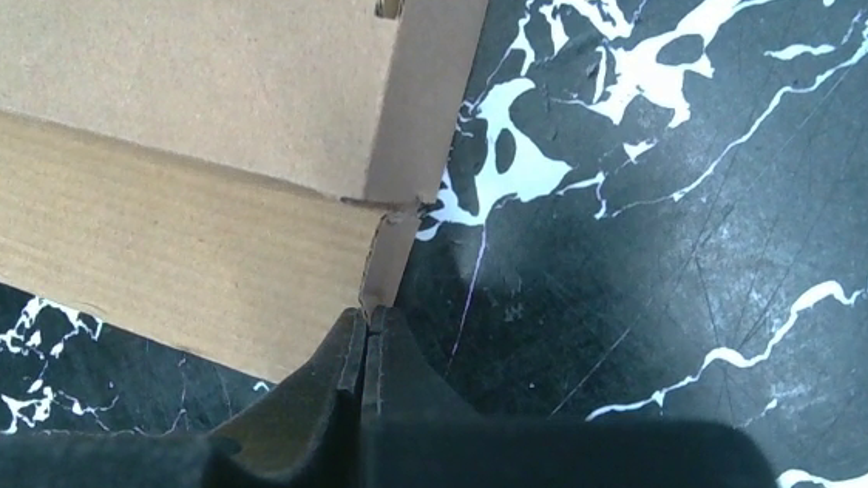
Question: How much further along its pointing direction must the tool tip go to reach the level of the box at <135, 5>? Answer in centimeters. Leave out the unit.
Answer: 2.7

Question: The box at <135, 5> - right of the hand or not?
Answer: No

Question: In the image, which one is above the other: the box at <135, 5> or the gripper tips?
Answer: The box at <135, 5>

